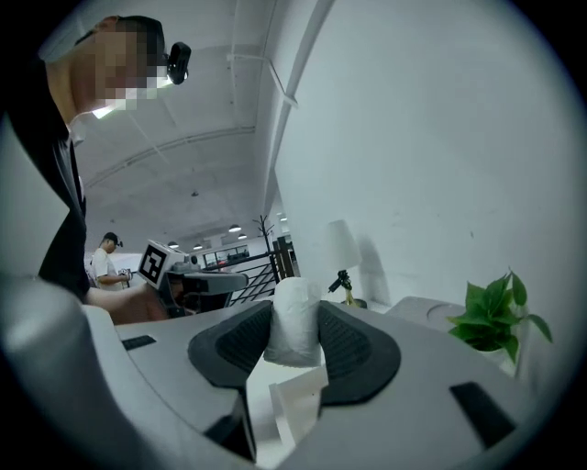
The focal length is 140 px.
Prompt: Say how far the small white wad at (293, 329) is from the spot at (174, 190). Measure in centimetres.
Response: My estimate is 488.1 cm.

Prompt: Say how far the spot at (370, 223) is from the spot at (272, 322). Measure in centimetres.
Response: My estimate is 52.5 cm.

Prompt: Say how far the spot at (209, 232) is from the spot at (302, 169). Measure in centimetres.
Response: My estimate is 655.9 cm.

Prompt: Say how far the spot at (185, 128) is from the spot at (396, 151). Measure in centimetres.
Response: My estimate is 312.7 cm.

Prompt: Tell me the distance from the viewpoint to the small white wad at (293, 329). Measure in centimetres.
Response: Approximately 9.1 cm.

Prompt: What's nearer the camera in this picture, the spot at (396, 151) or the spot at (185, 128)?
Response: The spot at (396, 151), it seems.

